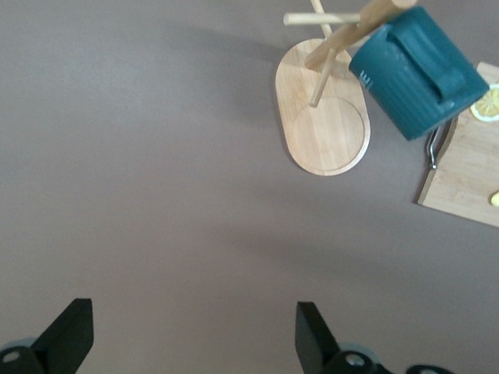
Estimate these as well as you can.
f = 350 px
the teal cup measured length:
10.0 cm
the teal cup z-depth:
29.4 cm
